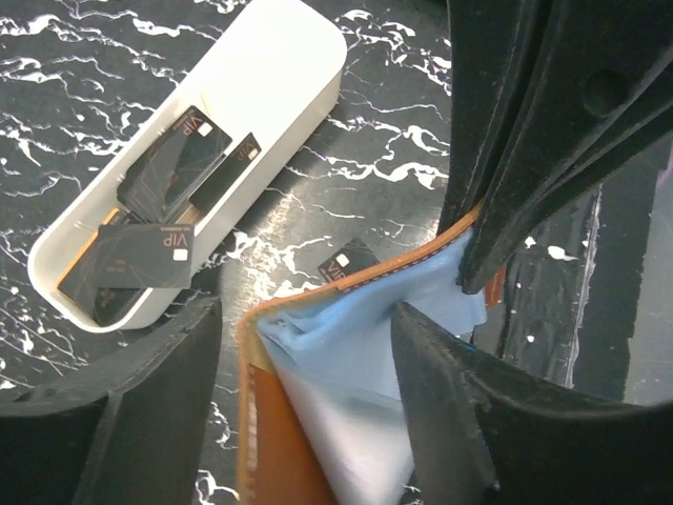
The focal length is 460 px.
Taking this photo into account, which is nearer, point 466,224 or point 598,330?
point 466,224

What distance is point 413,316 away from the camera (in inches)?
4.92

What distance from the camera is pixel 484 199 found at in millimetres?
124

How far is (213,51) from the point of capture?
1.294 ft

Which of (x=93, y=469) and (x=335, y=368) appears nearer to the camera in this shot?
(x=93, y=469)

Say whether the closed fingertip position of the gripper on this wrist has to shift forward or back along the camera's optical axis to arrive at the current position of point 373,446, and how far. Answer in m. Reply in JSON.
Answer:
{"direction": "back", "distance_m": 0.018}

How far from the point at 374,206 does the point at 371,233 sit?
0.03 metres

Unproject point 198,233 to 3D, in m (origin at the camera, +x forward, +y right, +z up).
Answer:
(0.371, -0.115, 0.016)

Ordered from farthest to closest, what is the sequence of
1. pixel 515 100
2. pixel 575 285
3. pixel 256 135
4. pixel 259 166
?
pixel 575 285, pixel 256 135, pixel 259 166, pixel 515 100

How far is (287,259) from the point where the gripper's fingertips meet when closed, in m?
0.30

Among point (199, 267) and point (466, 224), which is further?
point (199, 267)

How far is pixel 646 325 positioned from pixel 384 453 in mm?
436

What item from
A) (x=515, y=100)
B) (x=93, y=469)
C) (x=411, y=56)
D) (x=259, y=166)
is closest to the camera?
(x=93, y=469)

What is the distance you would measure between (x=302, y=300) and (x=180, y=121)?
0.33 m

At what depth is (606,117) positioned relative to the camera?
9.1cm

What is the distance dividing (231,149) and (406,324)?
329mm

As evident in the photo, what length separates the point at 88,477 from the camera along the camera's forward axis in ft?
0.19

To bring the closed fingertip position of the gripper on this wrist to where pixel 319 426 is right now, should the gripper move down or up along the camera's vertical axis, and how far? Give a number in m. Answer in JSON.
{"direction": "down", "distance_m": 0.030}

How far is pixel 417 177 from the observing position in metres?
0.47

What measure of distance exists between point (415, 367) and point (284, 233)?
0.35 m

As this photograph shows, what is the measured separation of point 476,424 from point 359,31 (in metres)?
0.50

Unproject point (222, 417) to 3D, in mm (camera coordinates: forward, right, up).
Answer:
(421, -108, -155)

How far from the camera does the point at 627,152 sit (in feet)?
0.44

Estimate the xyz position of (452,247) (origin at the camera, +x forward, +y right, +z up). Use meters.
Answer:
(0.130, 0.032, 0.001)

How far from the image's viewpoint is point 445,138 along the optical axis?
1.579ft

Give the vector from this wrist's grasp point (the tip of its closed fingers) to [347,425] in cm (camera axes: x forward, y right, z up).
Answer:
(-2.1, 1.4, -3.0)

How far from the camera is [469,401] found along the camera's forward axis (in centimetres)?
7.7
